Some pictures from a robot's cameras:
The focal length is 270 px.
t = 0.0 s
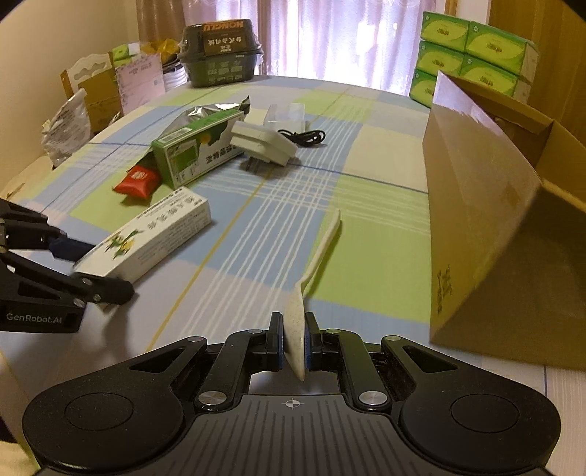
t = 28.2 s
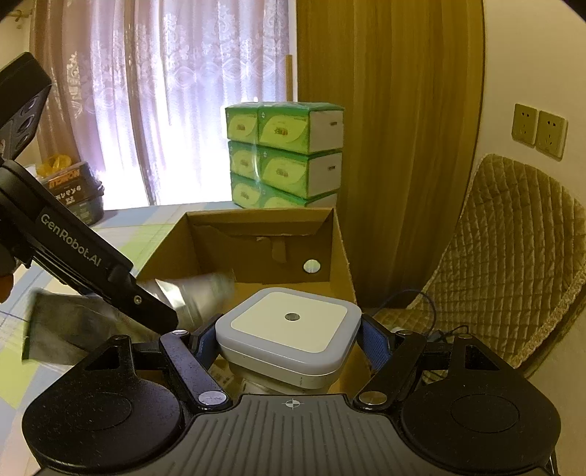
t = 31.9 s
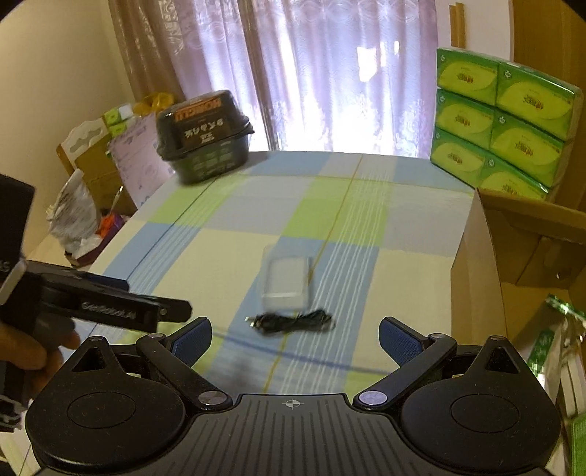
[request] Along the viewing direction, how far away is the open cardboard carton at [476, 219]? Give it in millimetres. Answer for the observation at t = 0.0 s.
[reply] Roughly 132 mm from the viewpoint.
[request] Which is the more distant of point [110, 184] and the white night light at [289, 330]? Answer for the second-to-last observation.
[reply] Point [110, 184] lies farther out.
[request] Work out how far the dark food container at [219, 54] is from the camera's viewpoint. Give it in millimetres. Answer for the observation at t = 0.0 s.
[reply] Roughly 502 mm.
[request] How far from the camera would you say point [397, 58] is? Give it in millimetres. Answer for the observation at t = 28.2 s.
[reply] It's about 489 mm away.
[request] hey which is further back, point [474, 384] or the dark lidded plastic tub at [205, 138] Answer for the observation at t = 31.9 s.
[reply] The more distant is the dark lidded plastic tub at [205, 138].
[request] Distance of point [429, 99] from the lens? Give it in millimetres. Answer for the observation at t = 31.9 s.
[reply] Around 1045 mm.
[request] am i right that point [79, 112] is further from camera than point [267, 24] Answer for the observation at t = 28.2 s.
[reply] Yes
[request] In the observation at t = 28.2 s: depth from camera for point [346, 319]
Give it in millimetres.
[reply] Depth: 119 mm.
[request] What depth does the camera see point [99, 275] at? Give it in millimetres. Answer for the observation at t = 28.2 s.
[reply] 93 mm, roughly.
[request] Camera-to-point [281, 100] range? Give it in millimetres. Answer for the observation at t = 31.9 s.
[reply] The camera is 1294 mm from point [281, 100].
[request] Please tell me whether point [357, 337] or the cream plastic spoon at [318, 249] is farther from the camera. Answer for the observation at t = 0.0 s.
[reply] The cream plastic spoon at [318, 249] is the more distant one.
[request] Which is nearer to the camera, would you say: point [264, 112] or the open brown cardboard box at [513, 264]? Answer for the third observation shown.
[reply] The closer one is the open brown cardboard box at [513, 264].
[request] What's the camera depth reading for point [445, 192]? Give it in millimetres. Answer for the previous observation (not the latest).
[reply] Its depth is about 697 mm.
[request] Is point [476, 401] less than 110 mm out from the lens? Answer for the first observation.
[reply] Yes
